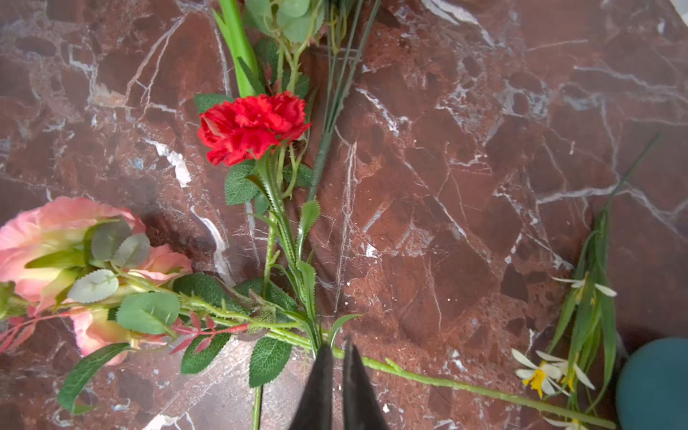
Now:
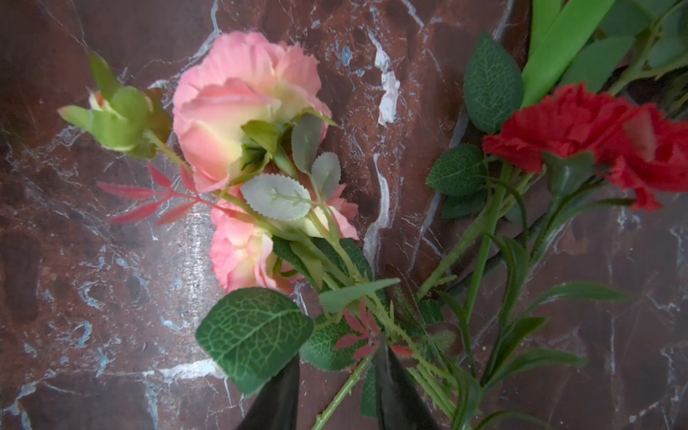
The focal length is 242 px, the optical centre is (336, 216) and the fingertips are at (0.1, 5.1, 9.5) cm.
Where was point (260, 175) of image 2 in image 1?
[78, 281]
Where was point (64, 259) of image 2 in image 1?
[35, 405]
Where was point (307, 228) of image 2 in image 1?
[135, 290]
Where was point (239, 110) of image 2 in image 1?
[22, 261]
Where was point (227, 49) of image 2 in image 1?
[1, 235]
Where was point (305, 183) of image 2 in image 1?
[109, 267]
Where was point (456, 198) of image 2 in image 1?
[257, 198]
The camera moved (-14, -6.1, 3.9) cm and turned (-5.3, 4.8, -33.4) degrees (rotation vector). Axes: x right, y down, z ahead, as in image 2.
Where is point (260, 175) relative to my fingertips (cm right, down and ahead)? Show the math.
Match in image 1: (78, 281)
Lens distortion: small
With the camera's turn undone = (78, 281) rotated by (5.3, -4.8, 33.4) degrees = (43, 90)
Shift in x = 43 - 260 = -217 px
Pixels from centre = 43 - 336 = -293 px
Depth = (focal length * move right - pixels from centre * move ahead) / shift = (242 * (-14) - (-293) * 3.9) / (-217) = (-3388 - (-1142.7)) / (-217) = -2245.3 / (-217) = 10.3 cm
Right of the camera: about -3.3 cm
Down from the camera: about -1.6 cm
Offset = (right, down, depth) - fingertips = (-3.3, -1.6, 10.3) - (0.1, 5.1, 9.5) = (-3.4, -6.7, 0.8) cm
If I closed now, would that point be between the fingertips? no
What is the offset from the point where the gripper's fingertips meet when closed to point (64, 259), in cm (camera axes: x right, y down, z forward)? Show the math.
Match in image 1: (35, 405)
Lens distortion: small
With the camera's turn undone = (35, 405) rotated by (5.3, -4.8, 33.4) degrees = (-67, 179)
Shift in x = -67 - 64 = -131 px
Pixels from centre = -67 - 336 = -403 px
Depth = (focal length * move right - pixels from centre * move ahead) / shift = (242 * (-14) - (-403) * 3.9) / (-131) = (-3388 - (-1571.7)) / (-131) = -1816.3 / (-131) = 13.9 cm
Right of the camera: about -15.7 cm
Down from the camera: about 2.3 cm
Offset = (right, down, depth) - fingertips = (-15.7, 2.3, 13.9) - (0.1, 5.1, 9.5) = (-15.8, -2.8, 4.4) cm
If I closed now, would that point be between the fingertips? no
